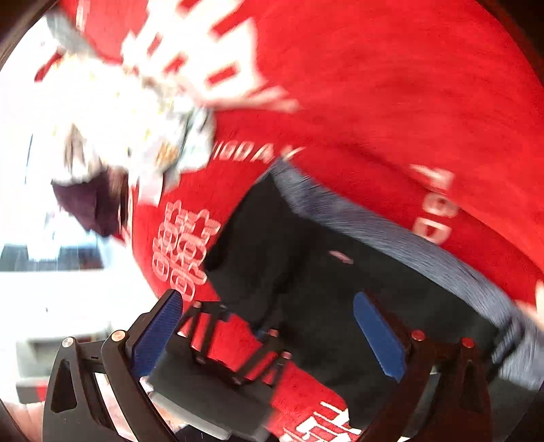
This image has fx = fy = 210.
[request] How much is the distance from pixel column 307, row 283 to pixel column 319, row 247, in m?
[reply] About 0.043 metres apart.
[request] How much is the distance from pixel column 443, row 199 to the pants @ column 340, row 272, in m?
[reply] About 0.154 metres apart.
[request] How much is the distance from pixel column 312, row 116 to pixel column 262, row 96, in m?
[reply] About 0.078 metres apart.
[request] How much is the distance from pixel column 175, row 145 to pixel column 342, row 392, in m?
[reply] About 0.503 metres apart.
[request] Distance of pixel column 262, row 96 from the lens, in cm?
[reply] I'd estimate 25.8 centimetres.
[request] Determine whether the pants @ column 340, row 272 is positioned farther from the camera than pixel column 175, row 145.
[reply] no
